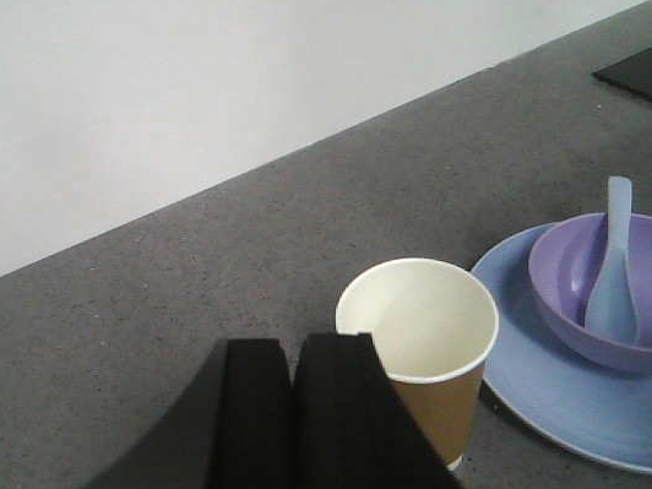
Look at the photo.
farther object (the pale spoon at 613,288 | the brown paper cup at 434,362): pale spoon
the brown paper cup at 434,362 / the pale spoon at 613,288 distance (mm): 179
distance from camera to the pale blue plate at 553,403 (mm): 428
range to point 457,217 (mm): 598
distance the pale blue plate at 553,403 to point 526,5 (mm): 556
point 390,397 camera distance (mm): 95
depth of point 272,477 (mm): 79
point 145,253 camera distance (mm): 613
